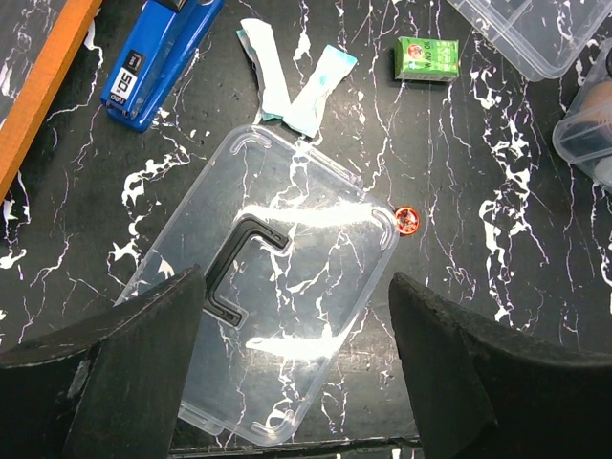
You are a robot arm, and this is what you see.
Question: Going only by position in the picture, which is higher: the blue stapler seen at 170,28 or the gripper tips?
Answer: the blue stapler seen at 170,28

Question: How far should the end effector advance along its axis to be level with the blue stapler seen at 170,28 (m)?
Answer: about 0.208 m

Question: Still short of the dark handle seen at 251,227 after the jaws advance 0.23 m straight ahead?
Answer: no

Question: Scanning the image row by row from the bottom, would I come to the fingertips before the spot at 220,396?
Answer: no

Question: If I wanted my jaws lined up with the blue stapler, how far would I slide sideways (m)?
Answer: left by 0.094 m

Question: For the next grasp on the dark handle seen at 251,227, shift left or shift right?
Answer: left

